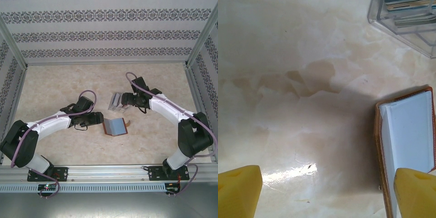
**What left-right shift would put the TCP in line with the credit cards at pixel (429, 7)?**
Right by 0.073 m.

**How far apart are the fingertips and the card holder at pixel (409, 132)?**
Approximately 0.125 m.

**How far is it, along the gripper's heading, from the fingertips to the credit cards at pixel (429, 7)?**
Approximately 0.080 m.

